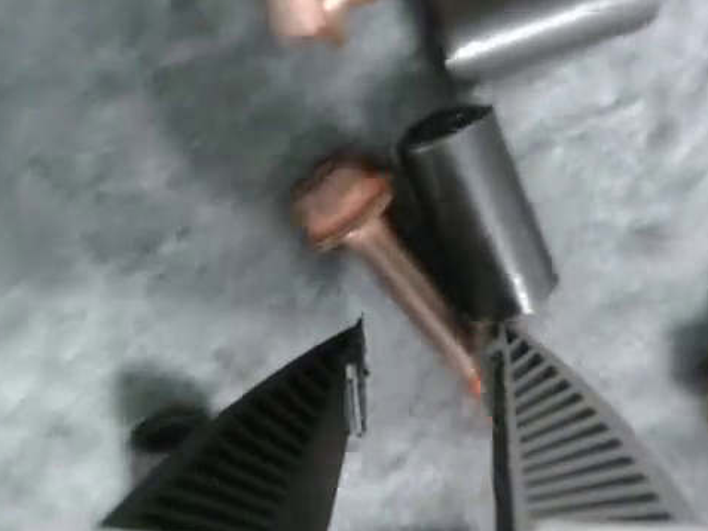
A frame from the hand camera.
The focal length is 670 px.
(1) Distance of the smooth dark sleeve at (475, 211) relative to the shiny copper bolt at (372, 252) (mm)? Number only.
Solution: 19
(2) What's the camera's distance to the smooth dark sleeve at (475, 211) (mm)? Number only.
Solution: 106
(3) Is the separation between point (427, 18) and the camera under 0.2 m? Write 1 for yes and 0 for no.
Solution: 1
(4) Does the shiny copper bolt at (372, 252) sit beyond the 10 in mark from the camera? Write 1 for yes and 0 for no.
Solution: 0
